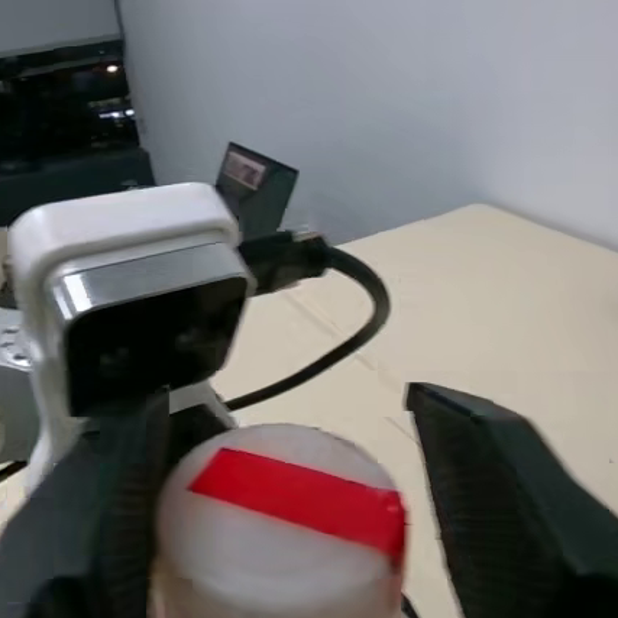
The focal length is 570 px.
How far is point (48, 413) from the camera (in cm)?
13.4
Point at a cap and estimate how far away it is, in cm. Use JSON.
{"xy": [275, 581], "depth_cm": 8.0}
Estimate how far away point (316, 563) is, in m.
0.08
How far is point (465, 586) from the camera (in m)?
0.08
